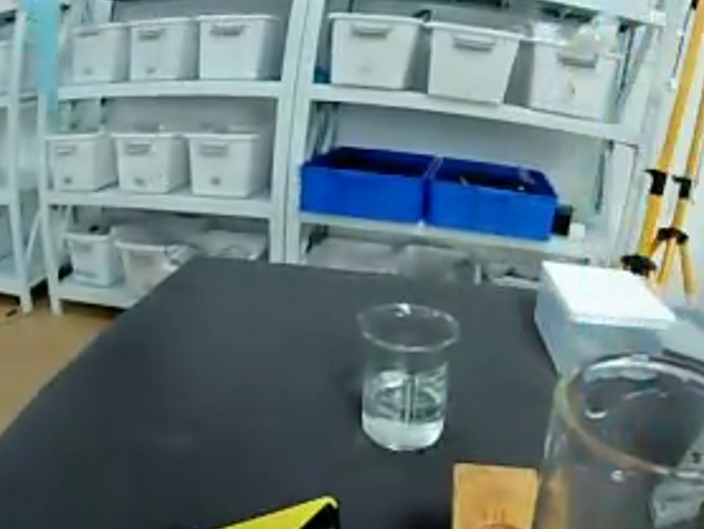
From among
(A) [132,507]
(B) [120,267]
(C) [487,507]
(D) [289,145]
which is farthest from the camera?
(B) [120,267]

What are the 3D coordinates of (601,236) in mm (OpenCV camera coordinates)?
(906, -115, 1811)

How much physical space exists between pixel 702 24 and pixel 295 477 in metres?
1.650

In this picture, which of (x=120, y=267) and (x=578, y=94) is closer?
(x=578, y=94)

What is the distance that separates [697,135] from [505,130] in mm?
790

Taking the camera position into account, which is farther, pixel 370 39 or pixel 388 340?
pixel 370 39

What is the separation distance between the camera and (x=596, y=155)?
2055 millimetres

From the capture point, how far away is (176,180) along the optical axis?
200.9 centimetres

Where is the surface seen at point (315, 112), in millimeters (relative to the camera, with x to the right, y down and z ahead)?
(-163, -566, 1977)

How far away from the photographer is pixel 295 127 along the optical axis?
5.821 feet

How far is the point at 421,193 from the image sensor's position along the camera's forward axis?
1.698 metres

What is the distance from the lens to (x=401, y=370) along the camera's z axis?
12.67 inches

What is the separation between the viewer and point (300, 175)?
70.27 inches

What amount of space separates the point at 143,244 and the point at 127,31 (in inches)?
32.79

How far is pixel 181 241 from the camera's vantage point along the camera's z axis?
7.014 ft

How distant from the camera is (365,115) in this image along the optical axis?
2208 mm

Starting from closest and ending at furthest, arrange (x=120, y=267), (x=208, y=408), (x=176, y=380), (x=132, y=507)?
(x=132, y=507), (x=208, y=408), (x=176, y=380), (x=120, y=267)

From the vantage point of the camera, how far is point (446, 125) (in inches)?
85.08

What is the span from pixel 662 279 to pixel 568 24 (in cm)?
103.6

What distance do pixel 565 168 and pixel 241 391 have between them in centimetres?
202.0

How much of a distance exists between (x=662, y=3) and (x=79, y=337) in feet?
8.282

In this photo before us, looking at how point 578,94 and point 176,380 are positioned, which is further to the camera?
point 578,94

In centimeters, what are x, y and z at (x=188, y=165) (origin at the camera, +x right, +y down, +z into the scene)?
(-67.5, -39.3, 206.5)
